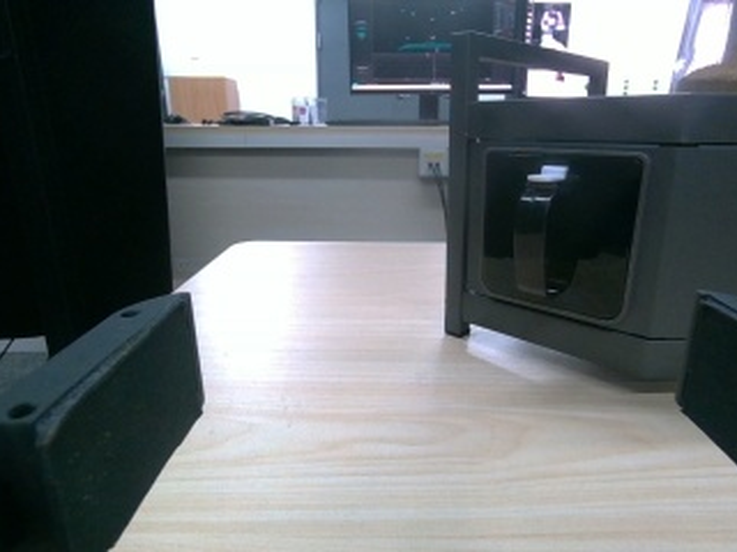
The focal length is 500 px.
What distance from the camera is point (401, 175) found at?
1574 millimetres

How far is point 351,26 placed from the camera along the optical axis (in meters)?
1.765

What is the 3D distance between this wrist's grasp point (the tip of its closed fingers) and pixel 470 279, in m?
0.201

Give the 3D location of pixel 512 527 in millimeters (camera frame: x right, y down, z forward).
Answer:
(50, 87, 170)

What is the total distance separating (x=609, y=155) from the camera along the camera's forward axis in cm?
23.4

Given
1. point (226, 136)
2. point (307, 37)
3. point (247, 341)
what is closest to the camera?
point (247, 341)

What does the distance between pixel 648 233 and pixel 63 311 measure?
1.428 meters

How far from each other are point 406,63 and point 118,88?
98.2 cm

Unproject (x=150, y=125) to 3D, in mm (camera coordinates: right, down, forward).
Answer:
(-536, -373, 1251)

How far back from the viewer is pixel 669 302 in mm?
234

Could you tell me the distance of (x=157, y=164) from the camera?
1.274 m

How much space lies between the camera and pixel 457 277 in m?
0.313

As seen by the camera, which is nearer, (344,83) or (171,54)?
(344,83)

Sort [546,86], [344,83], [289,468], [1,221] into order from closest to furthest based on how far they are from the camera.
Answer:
[289,468] < [546,86] < [1,221] < [344,83]

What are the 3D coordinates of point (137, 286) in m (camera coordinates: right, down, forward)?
(-0.615, 0.028, 1.353)

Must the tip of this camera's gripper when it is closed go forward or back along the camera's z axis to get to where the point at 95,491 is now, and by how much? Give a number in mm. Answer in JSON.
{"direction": "back", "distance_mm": 47}

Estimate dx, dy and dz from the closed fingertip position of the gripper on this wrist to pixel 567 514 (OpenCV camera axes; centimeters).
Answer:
(5.6, 7.9, 6.4)

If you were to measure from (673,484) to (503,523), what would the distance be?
0.243 feet

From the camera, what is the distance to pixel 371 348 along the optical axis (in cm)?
31.3

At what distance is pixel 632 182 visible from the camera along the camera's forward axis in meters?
0.230

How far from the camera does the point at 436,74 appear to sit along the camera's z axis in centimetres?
180.0

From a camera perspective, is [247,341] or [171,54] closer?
[247,341]

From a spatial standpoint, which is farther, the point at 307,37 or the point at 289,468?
the point at 307,37

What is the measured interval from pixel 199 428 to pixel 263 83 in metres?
2.983

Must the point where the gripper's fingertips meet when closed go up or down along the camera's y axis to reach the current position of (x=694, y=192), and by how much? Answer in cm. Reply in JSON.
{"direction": "up", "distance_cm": 4.4}

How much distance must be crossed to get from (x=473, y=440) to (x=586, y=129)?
0.159 m

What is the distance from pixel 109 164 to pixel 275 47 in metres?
1.890
